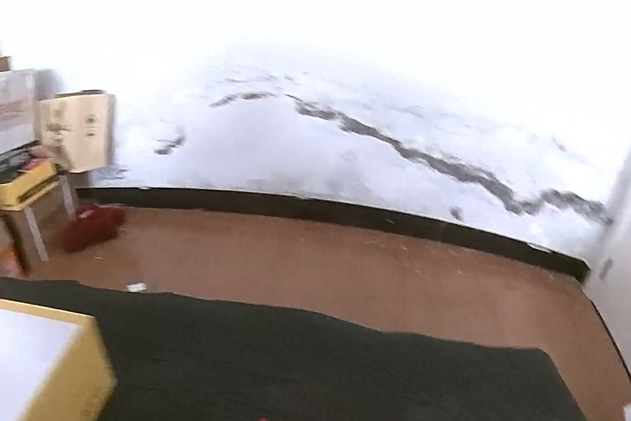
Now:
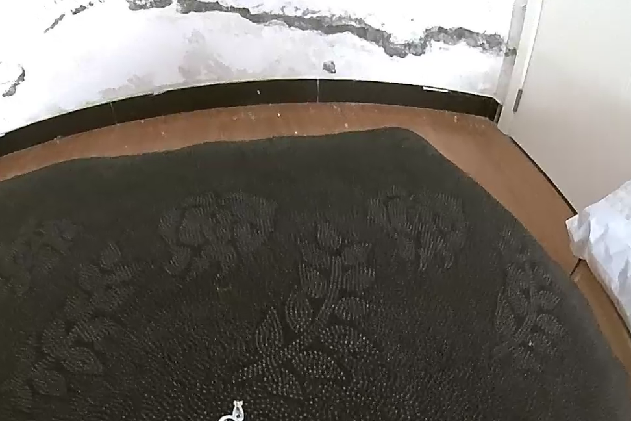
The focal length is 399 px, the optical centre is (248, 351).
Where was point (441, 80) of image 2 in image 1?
[545, 240]
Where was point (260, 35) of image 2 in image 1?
[405, 169]
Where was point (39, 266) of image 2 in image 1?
[318, 418]
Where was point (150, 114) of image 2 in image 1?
[290, 215]
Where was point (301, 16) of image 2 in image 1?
[443, 160]
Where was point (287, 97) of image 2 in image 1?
[414, 232]
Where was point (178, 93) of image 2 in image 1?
[321, 203]
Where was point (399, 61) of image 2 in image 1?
[515, 217]
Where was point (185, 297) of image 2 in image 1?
out of view
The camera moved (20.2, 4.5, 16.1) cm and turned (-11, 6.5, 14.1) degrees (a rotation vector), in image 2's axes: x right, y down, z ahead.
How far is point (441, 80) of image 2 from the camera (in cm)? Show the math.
Match in image 1: (545, 240)
Lens distortion: too large to triangulate
Depth ≈ 120.0 cm
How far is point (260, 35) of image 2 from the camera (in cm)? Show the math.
Match in image 1: (405, 169)
Lens distortion: too large to triangulate
Depth ≈ 109.0 cm
